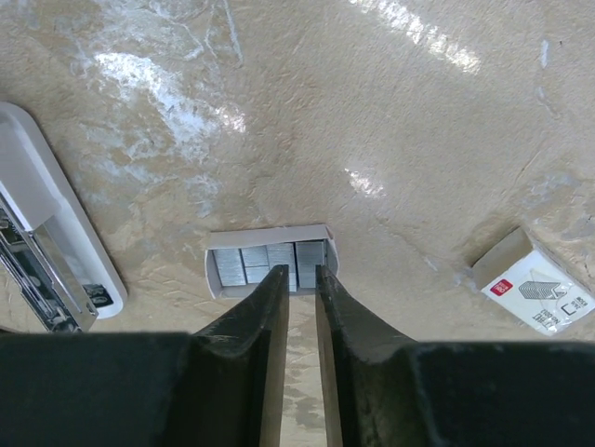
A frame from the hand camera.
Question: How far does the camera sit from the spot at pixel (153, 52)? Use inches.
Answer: About 5.1 in.

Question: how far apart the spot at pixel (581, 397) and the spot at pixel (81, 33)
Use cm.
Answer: Close to 16.2 cm.

